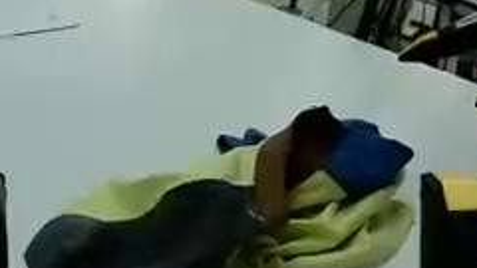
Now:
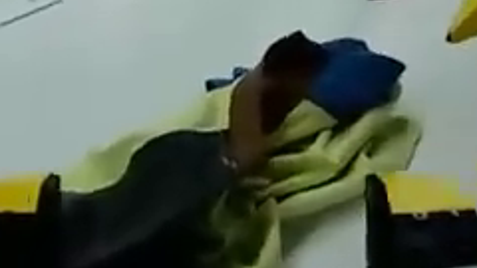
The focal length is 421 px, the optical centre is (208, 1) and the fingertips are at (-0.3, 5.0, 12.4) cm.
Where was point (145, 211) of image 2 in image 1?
[172, 249]
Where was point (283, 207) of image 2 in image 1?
[288, 266]
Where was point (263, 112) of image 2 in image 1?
[286, 175]
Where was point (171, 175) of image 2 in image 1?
[202, 220]
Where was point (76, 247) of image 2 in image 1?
out of view
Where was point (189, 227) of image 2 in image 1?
out of view
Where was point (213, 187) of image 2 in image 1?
[234, 238]
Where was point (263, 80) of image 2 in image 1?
[288, 145]
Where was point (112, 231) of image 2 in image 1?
[136, 263]
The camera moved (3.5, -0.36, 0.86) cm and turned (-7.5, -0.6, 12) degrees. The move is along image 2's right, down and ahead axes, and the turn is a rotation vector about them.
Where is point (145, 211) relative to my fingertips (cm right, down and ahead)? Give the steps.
Same point in image 1: (172, 249)
Lens distortion: too large to triangulate
Estimated depth ≈ 16.5 cm
Right of the camera ≈ -2.8 cm
Down from the camera ≈ 9.2 cm
Offset = (right, down, depth) - fingertips = (-2.8, 9.2, 16.5) - (-0.3, 5.0, 12.4) = (-2.5, 4.2, 4.1) cm
Would the fingertips close on that exact spot? no
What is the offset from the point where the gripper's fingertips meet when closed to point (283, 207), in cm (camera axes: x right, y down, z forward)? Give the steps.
Same point in image 1: (288, 266)
Lens distortion: too large to triangulate
Estimated depth ≈ 21.7 cm
Right of the camera ≈ 4.3 cm
Down from the camera ≈ 11.8 cm
Offset = (right, down, depth) - fingertips = (4.3, 11.8, 21.7) - (-0.3, 5.0, 12.4) = (4.6, 6.8, 9.3) cm
Would the fingertips close on that exact spot? no
